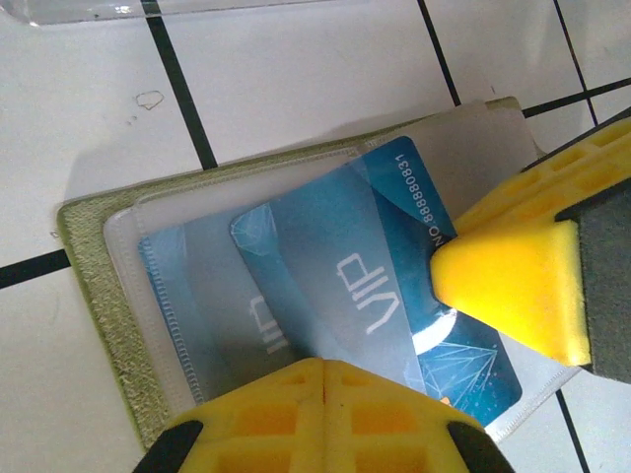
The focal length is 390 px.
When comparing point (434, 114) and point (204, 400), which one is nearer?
point (204, 400)

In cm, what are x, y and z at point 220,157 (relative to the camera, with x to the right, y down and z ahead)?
(-2.4, -2.1, 9.9)

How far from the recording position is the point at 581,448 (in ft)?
0.505

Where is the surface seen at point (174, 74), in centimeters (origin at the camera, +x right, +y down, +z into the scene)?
(-3.5, -4.1, 9.6)

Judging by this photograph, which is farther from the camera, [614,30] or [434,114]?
[614,30]

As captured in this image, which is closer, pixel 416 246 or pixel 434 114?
pixel 416 246

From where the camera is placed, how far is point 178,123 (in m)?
0.095

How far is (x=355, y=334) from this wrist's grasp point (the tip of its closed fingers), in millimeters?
14

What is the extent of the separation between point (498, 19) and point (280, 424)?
0.182 metres

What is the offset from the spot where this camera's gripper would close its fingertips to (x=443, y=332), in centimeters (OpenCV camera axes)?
(3.4, -0.8, 1.3)

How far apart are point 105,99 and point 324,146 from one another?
0.057 metres

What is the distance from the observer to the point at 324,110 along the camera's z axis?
0.116 metres

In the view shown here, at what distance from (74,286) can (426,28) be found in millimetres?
142

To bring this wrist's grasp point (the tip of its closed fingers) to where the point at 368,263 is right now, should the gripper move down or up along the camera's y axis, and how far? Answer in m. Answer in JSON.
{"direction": "up", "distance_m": 0.028}

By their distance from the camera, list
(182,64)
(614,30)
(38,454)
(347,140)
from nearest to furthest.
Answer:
(38,454) → (182,64) → (347,140) → (614,30)

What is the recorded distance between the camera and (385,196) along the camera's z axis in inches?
4.05

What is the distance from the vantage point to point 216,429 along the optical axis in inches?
2.46

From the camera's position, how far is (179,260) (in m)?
0.084

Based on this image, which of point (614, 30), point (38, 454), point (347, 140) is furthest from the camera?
point (614, 30)

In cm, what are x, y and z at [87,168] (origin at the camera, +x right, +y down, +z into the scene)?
(-4.9, -1.5, 8.4)

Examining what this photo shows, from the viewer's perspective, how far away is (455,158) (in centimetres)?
12.9

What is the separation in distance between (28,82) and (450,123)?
117 millimetres

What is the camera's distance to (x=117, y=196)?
8.6 cm

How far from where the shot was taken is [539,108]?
0.173 meters

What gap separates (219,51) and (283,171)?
0.037m

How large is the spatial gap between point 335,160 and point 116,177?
5.4cm

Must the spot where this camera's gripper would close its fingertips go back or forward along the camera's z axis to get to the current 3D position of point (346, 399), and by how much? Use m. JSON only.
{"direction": "back", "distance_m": 0.022}
